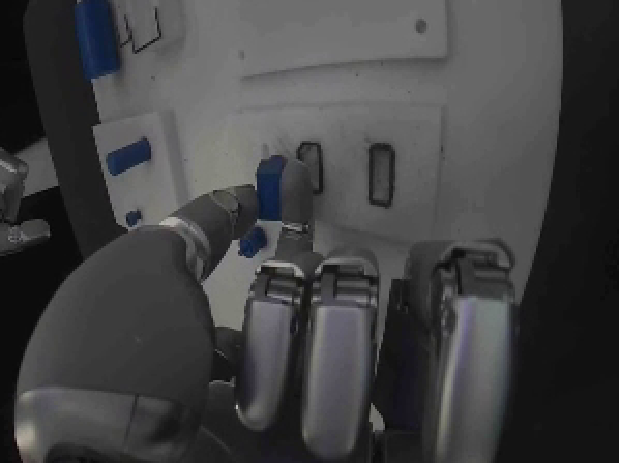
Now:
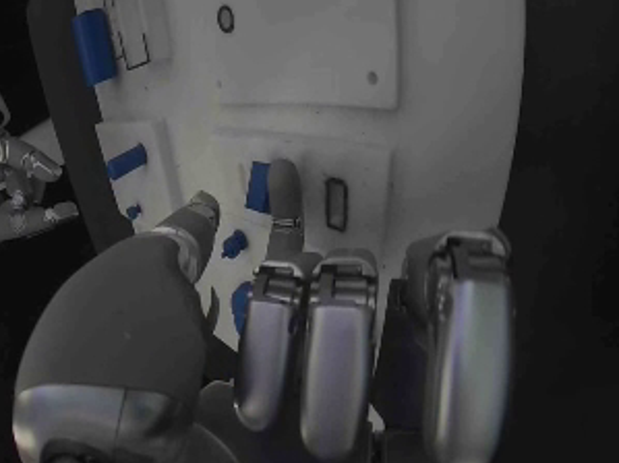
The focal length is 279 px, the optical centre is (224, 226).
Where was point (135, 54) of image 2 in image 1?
[144, 34]
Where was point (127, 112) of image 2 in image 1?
[129, 108]
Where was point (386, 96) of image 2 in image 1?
[436, 44]
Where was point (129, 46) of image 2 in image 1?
[137, 26]
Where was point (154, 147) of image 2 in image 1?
[160, 139]
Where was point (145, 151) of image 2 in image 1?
[150, 146]
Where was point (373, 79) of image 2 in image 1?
[422, 27]
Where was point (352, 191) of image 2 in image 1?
[400, 156]
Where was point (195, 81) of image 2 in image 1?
[211, 59]
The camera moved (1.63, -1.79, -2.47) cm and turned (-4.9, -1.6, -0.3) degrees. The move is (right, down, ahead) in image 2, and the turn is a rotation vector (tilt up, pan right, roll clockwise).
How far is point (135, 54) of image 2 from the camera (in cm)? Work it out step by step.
Match in image 1: (144, 34)
Lens distortion: too large to triangulate
Depth by eye ~ 18.5 cm
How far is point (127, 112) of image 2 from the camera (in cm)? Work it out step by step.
Match in image 1: (129, 108)
Lens distortion: too large to triangulate
Depth by eye ~ 26.8 cm
